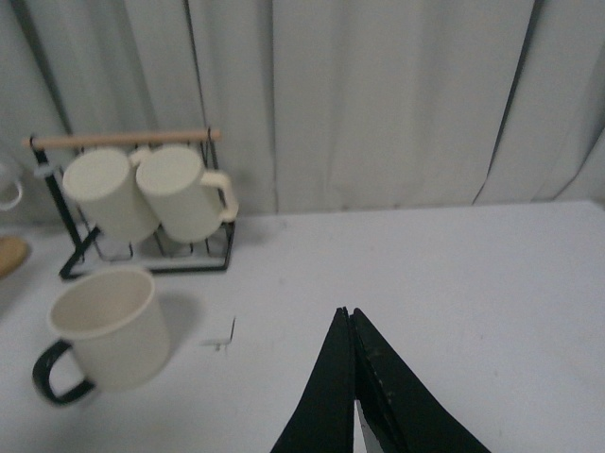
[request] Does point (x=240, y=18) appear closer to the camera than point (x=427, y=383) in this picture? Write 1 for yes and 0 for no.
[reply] 0
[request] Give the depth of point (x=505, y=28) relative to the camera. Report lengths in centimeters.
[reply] approximately 46.8 cm
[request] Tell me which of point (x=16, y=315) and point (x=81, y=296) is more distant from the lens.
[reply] point (x=16, y=315)
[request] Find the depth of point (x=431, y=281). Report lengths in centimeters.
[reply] approximately 49.3 cm
